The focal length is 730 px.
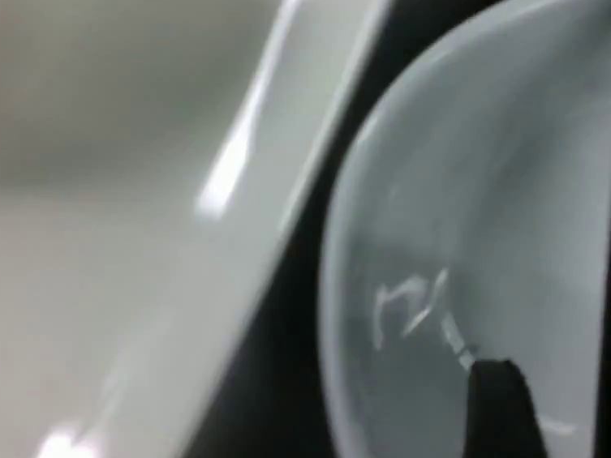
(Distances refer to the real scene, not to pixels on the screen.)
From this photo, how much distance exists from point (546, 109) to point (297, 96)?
5.0 cm

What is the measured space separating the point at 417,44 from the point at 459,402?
0.078 m

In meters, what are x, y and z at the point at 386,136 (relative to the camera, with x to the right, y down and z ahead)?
(0.015, -0.018, 0.140)

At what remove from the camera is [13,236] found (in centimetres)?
15.5

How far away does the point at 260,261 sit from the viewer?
0.155 metres

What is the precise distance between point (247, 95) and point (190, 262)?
0.120 ft

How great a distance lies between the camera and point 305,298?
0.514 feet

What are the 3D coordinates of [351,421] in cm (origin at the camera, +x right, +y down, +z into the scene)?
(1.0, 4.0, 15.2)

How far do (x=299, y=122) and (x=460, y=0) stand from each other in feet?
0.128

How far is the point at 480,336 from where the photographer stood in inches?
6.26

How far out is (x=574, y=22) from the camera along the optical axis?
0.438 ft

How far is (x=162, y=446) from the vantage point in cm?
16.7

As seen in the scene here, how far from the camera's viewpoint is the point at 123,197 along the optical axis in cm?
15.3

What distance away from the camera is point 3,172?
0.498 ft

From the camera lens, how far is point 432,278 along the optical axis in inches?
6.05

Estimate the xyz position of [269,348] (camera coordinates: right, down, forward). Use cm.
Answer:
(-0.8, 2.6, 16.1)

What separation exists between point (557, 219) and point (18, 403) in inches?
4.75
